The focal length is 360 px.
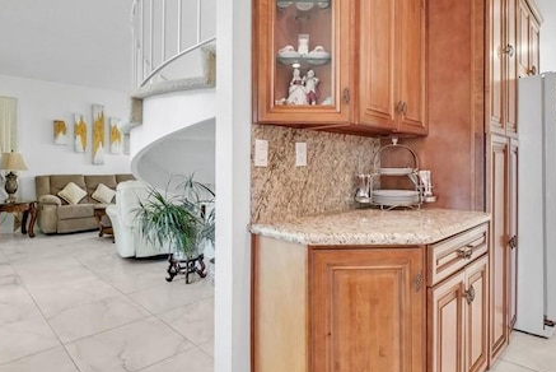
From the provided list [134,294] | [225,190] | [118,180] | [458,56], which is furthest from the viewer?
[118,180]

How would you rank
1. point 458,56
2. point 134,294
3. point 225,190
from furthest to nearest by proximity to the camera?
point 134,294
point 458,56
point 225,190

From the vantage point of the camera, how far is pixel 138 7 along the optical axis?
11.4 ft

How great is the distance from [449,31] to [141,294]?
306cm

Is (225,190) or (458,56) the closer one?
(225,190)

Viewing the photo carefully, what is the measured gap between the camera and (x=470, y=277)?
1.69 metres

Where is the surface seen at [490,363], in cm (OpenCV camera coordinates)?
(115, 96, 202)

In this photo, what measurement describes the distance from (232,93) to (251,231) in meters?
0.58

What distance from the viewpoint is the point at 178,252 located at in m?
3.65

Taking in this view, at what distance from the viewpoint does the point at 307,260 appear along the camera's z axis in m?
1.32

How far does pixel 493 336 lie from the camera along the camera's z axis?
2037 mm

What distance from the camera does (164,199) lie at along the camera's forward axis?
353 cm

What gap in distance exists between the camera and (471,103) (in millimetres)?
1977

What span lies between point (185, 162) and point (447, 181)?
2302 millimetres

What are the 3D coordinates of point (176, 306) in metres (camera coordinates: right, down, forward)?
(-0.82, 0.96, 2.93)

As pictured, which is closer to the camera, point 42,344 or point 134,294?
point 42,344

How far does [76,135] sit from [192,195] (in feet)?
14.3

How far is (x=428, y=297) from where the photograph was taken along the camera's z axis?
1360 mm

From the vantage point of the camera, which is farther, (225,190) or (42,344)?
(42,344)

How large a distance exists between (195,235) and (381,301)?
2.46 metres

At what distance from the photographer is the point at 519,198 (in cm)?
247

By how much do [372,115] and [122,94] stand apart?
6.91m

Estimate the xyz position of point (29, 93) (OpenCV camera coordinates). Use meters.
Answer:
(-4.34, -1.62, 6.19)
